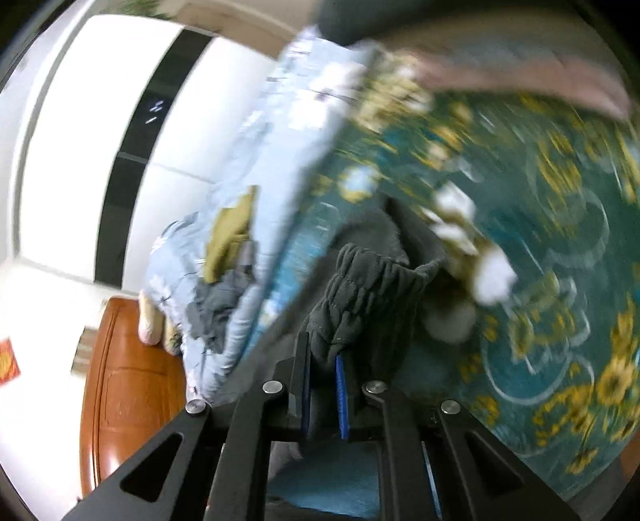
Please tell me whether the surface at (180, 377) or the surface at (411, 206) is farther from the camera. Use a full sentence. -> Looking at the surface at (180, 377) and the surface at (411, 206), the one further back is the surface at (180, 377).
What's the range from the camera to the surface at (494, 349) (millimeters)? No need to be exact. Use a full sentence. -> From the viewpoint of this photo, the surface at (494, 349) is 163mm away.
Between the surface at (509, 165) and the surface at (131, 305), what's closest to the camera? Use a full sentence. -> Between the surface at (509, 165) and the surface at (131, 305), the lens is nearest to the surface at (509, 165).
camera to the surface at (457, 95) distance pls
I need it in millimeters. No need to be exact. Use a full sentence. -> Along the camera's viewing axis, the surface at (457, 95) is 239mm out.
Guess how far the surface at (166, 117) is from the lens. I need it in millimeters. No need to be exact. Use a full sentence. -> In this image, the depth of the surface at (166, 117) is roughly 1211mm.
